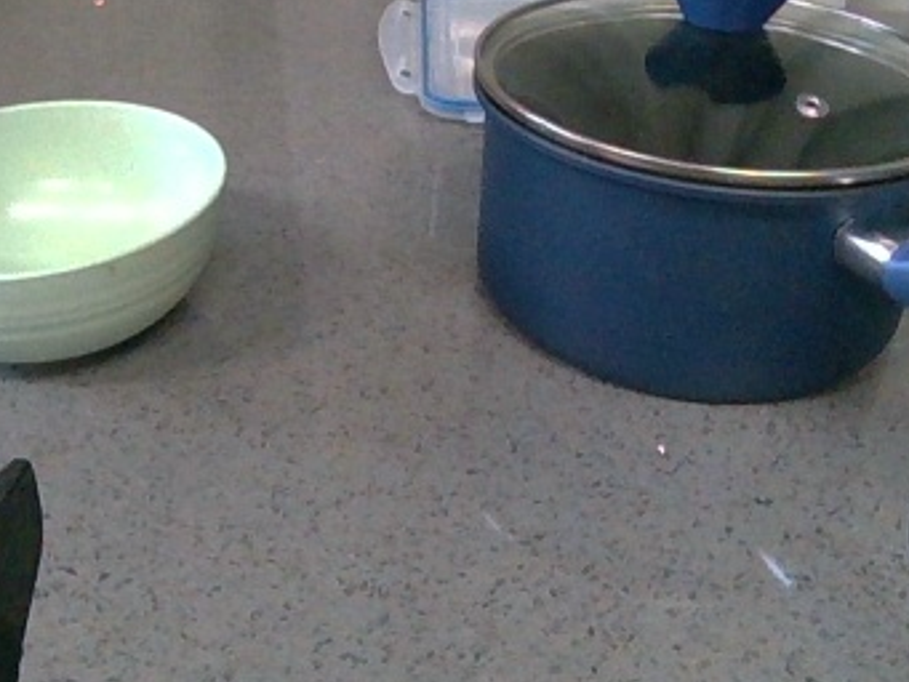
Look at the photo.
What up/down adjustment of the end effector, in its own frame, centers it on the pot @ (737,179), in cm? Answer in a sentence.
The up/down move of the end effector in its own frame that lines it up with the pot @ (737,179) is 6.3 centimeters down.
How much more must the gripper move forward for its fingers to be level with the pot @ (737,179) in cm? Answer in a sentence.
Depth-wise, along the approach, the pot lies in front of the fingers by 19.6 centimeters.
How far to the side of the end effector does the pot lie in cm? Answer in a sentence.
Seen from the wrist camera, the pot is offset from the fingertips by 9.6 centimeters to the right.
